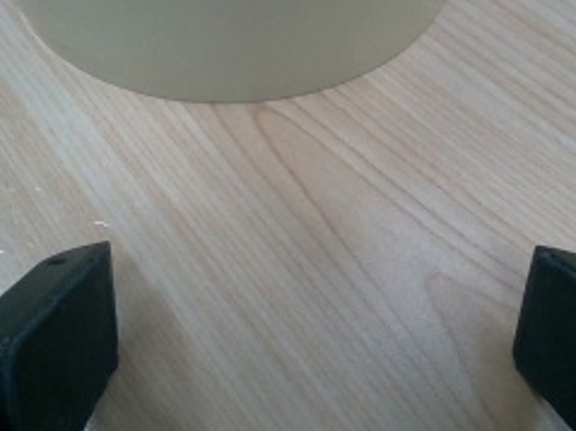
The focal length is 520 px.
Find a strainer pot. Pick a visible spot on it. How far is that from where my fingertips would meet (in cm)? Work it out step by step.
Where the fingertips would meet: pixel (305, 292), depth ≈ 11.2 cm
Strainer pot: pixel (230, 25), depth ≈ 11.1 cm
Forward = object depth - fingertip depth = 11.1 - 11.2 = -0.1 cm
Right of the fingertips ≈ -1.6 cm
Down from the fingertips ≈ -5.7 cm
Total distance = √(forward² + right² + down²) = √((-0.1)² + (-1.6)² + (-5.7)²) = 5.9 cm
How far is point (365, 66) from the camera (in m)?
0.134
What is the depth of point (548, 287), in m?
0.082
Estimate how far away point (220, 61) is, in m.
0.120
